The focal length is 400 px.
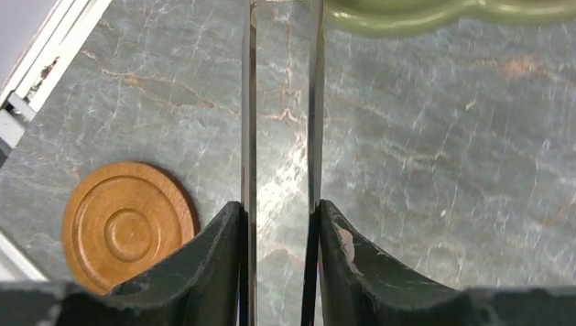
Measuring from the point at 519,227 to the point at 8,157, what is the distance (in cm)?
38.5

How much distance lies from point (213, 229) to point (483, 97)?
0.212 metres

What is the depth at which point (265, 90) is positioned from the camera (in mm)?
280

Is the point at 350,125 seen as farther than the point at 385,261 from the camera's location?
Yes

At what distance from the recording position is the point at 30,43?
1.174ft

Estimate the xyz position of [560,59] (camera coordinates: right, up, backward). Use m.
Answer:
(0.170, 0.064, -0.245)

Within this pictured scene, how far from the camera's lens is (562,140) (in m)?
0.245

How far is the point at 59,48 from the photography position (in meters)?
0.332

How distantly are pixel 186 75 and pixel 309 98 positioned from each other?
9.4 cm

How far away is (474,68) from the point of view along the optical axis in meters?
0.254

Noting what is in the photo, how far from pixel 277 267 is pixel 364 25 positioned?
17.5cm

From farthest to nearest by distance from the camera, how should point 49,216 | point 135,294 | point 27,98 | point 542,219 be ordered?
1. point 27,98
2. point 49,216
3. point 542,219
4. point 135,294

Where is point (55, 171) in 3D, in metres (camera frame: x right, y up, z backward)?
(-0.185, -0.007, -0.312)

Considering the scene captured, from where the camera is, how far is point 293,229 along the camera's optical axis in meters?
0.276

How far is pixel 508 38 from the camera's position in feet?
0.822

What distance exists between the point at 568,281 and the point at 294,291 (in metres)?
0.173

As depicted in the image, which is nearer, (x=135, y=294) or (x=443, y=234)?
(x=135, y=294)

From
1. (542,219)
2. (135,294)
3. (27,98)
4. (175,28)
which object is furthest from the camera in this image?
(27,98)

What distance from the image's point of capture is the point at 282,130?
0.278m

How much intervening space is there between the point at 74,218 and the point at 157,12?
0.550 feet

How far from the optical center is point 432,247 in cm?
25.9

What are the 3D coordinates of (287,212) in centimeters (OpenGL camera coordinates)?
(-0.1, -3.5, -27.7)

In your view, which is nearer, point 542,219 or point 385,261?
point 385,261
